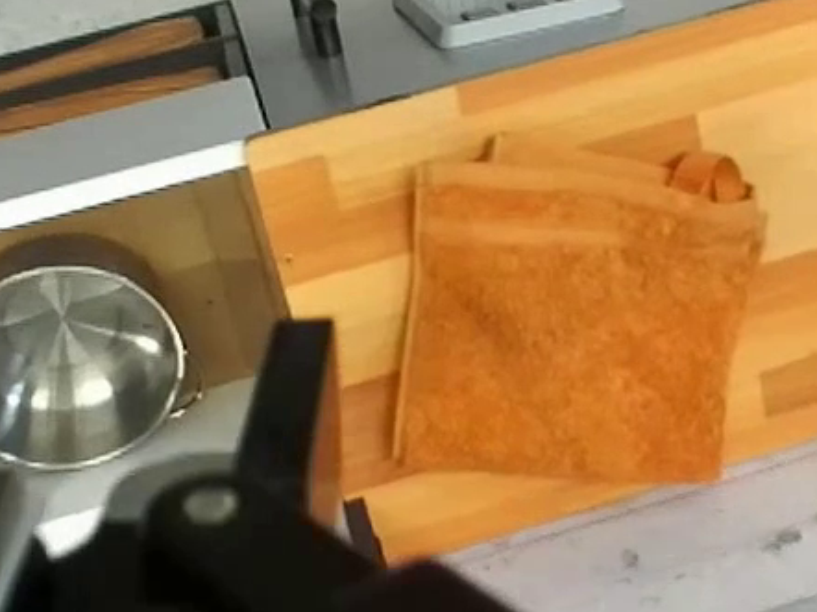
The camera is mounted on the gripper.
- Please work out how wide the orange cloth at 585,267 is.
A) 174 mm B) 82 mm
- A) 174 mm
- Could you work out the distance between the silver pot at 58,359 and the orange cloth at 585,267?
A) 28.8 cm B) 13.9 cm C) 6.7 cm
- A) 28.8 cm
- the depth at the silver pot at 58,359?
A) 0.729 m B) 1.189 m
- A) 0.729 m
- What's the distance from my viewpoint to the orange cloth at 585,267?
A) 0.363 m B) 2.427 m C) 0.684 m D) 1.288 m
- C) 0.684 m
